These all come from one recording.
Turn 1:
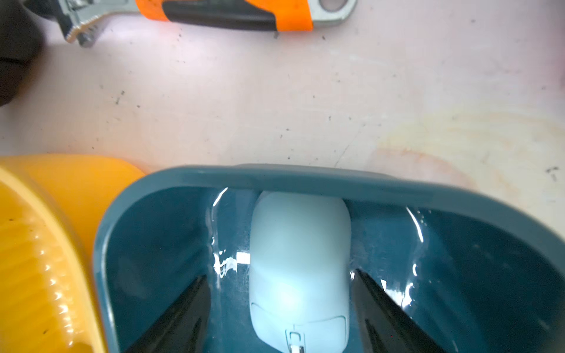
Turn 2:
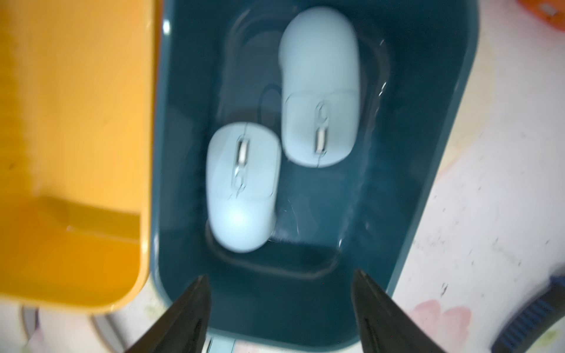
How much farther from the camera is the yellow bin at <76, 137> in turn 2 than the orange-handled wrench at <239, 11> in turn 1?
8.6 centimeters.
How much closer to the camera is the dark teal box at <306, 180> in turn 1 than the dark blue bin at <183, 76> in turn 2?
6.4 centimeters.
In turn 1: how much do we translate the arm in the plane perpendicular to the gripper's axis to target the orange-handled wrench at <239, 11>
Left by 2.0 centimeters / up by 11.0 centimeters.
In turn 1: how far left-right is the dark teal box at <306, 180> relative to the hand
Right by 0.7 centimeters.
